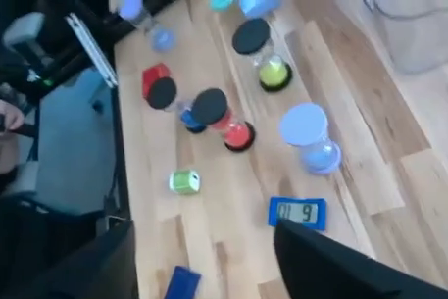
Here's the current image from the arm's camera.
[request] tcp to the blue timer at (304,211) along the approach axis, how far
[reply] The blue timer at (304,211) is 231 millimetres ahead.
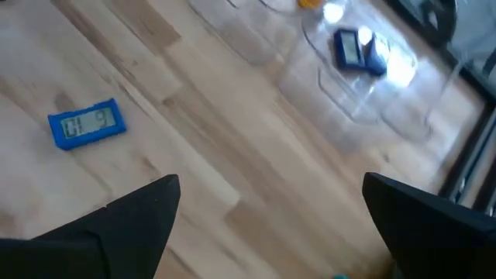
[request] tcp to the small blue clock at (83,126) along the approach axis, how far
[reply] The small blue clock at (83,126) is 144 millimetres ahead.
